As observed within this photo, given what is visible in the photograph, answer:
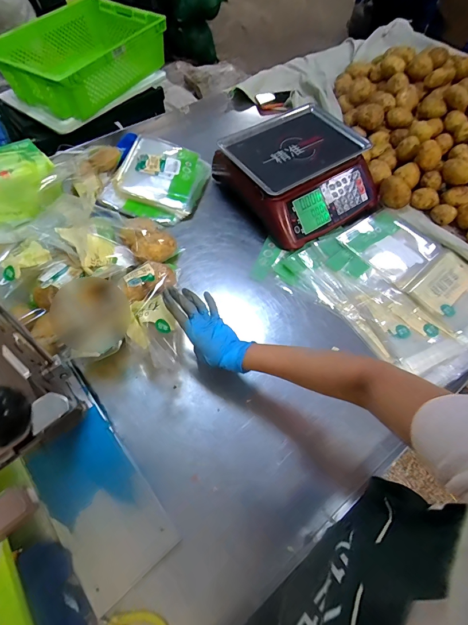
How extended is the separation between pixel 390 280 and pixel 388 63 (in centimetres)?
65.0

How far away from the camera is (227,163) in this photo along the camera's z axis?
30.28 inches

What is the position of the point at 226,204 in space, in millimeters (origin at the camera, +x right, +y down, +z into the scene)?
(-19, -287, 854)

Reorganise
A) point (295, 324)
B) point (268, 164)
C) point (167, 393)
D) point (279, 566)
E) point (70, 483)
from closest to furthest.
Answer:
point (279, 566) < point (70, 483) < point (167, 393) < point (295, 324) < point (268, 164)

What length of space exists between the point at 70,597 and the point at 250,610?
252mm

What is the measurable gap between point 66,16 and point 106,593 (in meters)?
1.642

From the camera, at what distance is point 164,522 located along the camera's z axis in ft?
1.618

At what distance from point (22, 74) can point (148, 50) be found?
0.417m

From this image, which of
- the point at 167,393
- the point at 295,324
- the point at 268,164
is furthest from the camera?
the point at 268,164

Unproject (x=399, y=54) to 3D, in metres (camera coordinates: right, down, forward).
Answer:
(0.451, -0.701, 0.871)

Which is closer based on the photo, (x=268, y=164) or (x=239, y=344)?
(x=239, y=344)

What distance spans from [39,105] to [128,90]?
1.029 ft

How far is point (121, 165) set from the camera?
2.648 feet

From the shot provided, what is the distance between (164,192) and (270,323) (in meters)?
0.427

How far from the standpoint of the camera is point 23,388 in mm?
381

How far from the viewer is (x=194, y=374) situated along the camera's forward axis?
25.12 inches

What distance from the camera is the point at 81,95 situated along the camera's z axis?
1.025 meters

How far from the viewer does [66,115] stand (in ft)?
3.550

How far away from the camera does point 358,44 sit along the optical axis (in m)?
1.038

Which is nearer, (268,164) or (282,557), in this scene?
(282,557)

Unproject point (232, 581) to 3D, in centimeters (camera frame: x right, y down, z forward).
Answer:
(-0.2, 38.4, 45.8)

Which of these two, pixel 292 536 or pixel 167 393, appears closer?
pixel 292 536

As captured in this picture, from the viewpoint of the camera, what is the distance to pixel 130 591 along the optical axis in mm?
456
